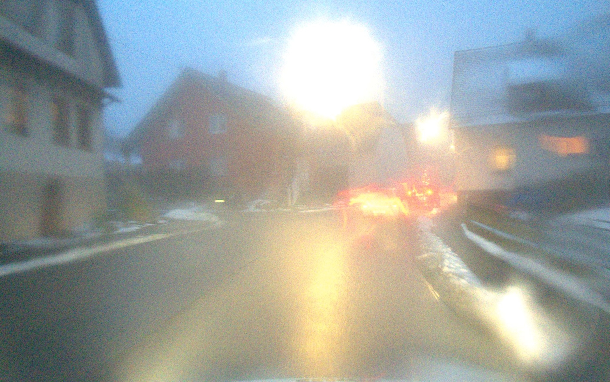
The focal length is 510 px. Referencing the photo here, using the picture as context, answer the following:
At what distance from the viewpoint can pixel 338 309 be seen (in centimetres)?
665

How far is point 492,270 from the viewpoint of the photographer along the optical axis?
9291mm

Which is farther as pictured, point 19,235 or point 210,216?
point 210,216

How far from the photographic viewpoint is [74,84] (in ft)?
52.8

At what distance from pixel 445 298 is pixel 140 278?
4.86 metres

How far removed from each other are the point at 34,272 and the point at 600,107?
2511 centimetres

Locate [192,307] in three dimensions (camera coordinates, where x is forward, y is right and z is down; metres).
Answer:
(6.58, -1.51, 1.46)

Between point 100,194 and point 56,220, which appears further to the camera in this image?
point 100,194

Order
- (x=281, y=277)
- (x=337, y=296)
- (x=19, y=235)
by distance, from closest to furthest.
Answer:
(x=337, y=296) → (x=281, y=277) → (x=19, y=235)

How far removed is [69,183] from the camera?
51.8 feet

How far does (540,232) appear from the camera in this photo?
931 cm

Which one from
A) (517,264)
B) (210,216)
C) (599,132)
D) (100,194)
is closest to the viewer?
(517,264)

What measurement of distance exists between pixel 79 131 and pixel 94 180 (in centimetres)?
176

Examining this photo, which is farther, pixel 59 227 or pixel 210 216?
pixel 210 216

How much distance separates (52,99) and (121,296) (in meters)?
9.96

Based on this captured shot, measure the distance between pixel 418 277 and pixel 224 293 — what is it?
353cm

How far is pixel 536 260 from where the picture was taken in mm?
9377

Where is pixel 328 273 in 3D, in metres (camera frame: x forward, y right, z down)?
(9.26, 0.34, 1.46)

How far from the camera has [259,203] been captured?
3013cm

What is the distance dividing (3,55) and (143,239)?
18.0 feet

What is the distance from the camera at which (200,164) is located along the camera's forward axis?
36.6m

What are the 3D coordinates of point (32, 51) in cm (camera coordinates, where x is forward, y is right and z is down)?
(1406, -761, -357)

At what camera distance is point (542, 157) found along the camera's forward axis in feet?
85.1
